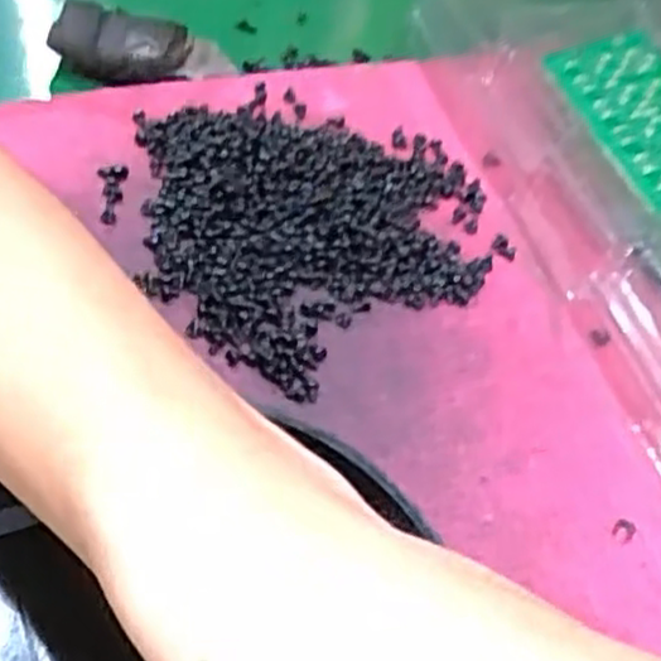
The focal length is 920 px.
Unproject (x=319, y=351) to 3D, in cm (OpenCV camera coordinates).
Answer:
(-0.4, 0.7, 29.6)

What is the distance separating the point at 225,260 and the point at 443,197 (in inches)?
3.57

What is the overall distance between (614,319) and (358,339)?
0.086 metres

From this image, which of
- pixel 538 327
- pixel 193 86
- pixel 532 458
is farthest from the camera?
pixel 193 86

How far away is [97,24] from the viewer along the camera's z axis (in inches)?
14.14

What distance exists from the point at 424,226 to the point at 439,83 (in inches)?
2.96

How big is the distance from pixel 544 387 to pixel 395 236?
0.072 m

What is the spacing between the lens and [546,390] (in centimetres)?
30.7

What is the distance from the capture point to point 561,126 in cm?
35.1

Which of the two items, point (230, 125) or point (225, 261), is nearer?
point (225, 261)

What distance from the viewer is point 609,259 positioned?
0.315 metres

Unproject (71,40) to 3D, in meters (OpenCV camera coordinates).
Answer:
(-0.101, -0.112, 0.355)

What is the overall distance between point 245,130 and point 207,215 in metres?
0.042

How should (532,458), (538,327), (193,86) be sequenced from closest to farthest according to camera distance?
(532,458) < (538,327) < (193,86)

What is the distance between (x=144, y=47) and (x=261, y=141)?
69 mm

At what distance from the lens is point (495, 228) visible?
344 millimetres

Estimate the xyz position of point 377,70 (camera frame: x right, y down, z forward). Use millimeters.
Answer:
(18, -106, 384)

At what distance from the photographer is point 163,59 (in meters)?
0.360

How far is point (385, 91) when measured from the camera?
1.226 ft

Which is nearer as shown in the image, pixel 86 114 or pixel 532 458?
pixel 532 458

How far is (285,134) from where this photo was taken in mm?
340

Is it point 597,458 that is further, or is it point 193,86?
point 193,86

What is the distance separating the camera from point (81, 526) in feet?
0.497
